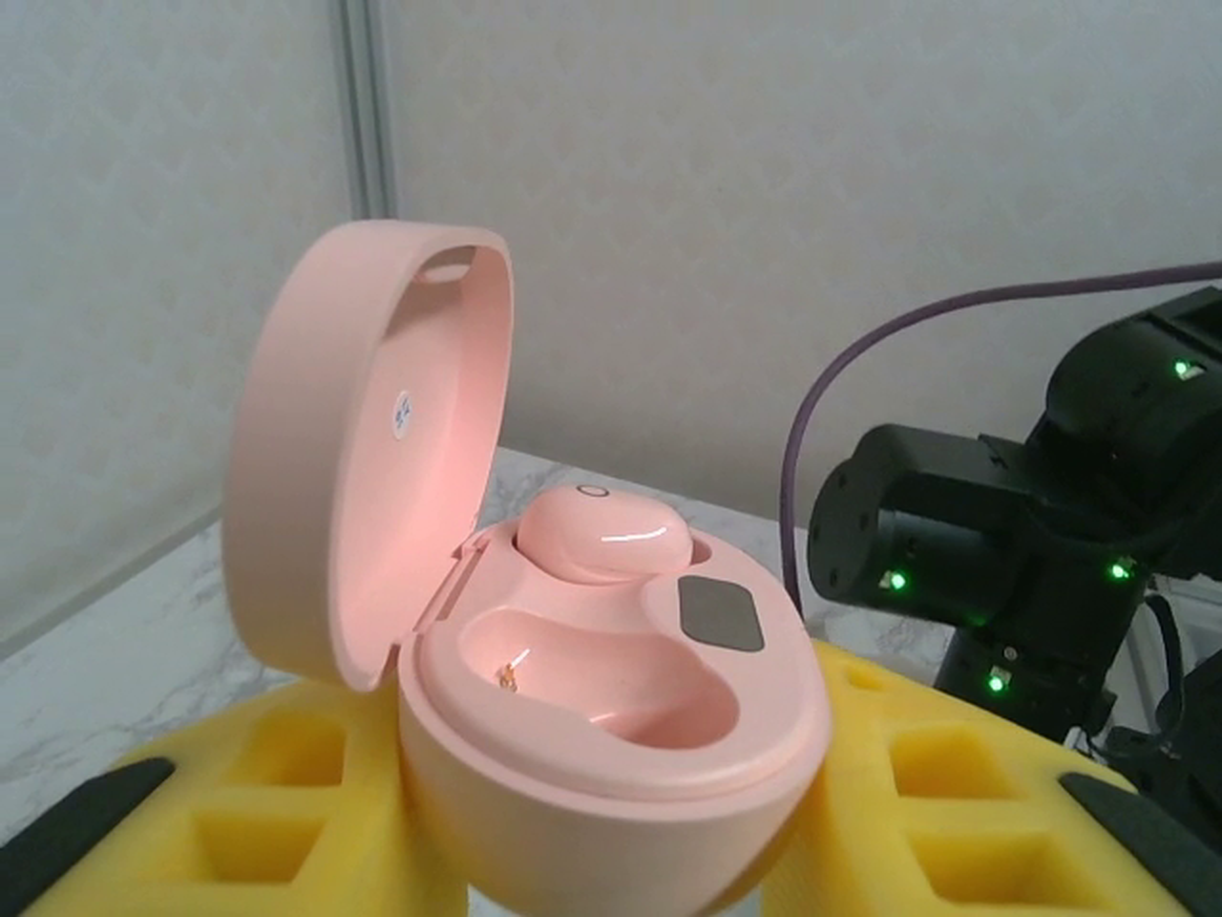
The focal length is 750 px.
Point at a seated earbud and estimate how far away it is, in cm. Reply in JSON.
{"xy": [602, 533], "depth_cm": 8.4}
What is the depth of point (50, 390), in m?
0.53
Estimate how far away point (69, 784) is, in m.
0.44
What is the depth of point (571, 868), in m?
0.05
